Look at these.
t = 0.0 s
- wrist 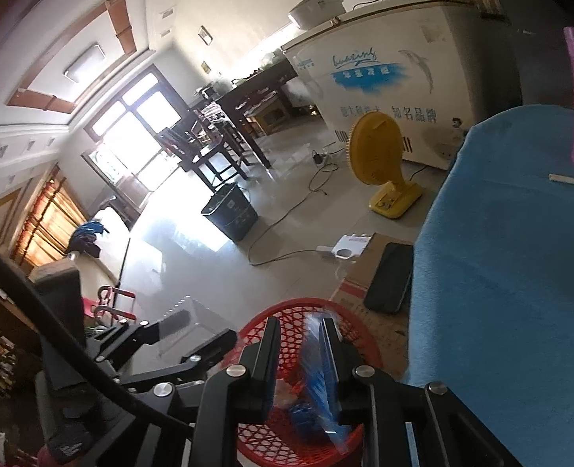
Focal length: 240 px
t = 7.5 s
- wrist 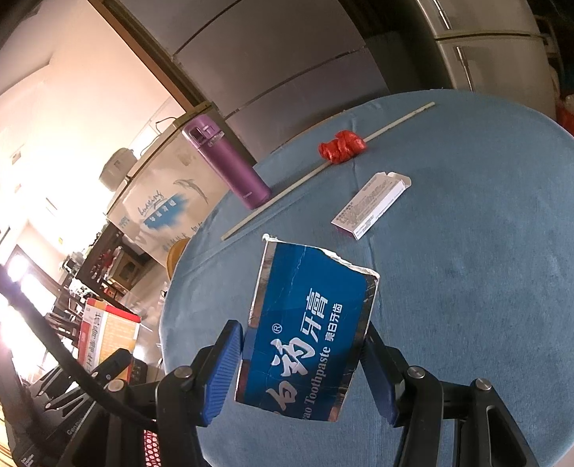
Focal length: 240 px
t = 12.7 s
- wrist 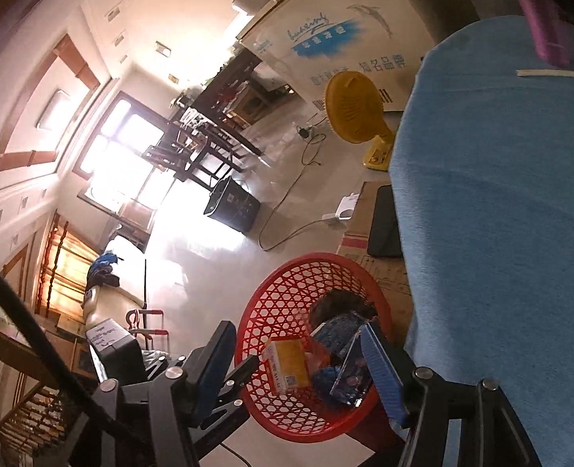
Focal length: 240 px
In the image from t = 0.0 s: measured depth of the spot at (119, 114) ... 3925 millimeters
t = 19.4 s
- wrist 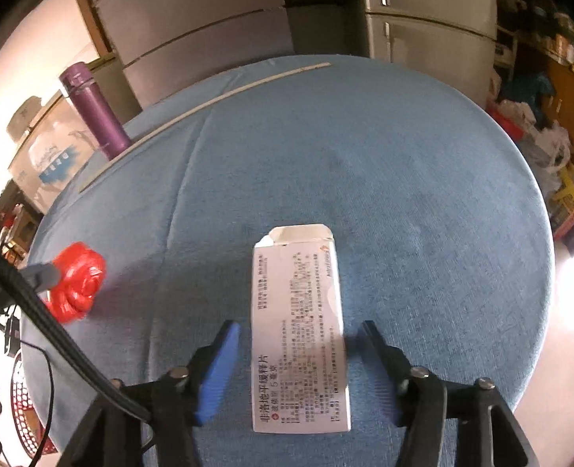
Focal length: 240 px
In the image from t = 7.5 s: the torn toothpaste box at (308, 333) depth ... 96 millimeters
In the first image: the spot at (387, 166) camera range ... 956 millimeters
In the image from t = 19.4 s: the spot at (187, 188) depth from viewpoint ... 233 millimeters
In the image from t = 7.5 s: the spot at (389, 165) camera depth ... 352 millimeters
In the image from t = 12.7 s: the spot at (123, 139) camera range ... 4237 millimeters
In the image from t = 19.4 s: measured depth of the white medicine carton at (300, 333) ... 111 millimeters
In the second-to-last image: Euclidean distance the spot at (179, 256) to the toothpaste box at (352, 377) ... 2593 millimeters
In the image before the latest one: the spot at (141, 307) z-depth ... 2714 millimeters
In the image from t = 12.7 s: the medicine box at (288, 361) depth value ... 291 millimeters
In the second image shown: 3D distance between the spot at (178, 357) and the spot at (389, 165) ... 453 millimeters
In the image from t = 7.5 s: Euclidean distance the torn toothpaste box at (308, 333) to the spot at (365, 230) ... 212 millimeters
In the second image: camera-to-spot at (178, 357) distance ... 320 millimeters
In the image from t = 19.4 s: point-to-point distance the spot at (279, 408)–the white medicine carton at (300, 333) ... 40 millimeters
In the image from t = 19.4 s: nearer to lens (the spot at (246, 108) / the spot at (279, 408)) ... the spot at (279, 408)
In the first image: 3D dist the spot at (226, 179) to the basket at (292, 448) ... 2303 millimeters
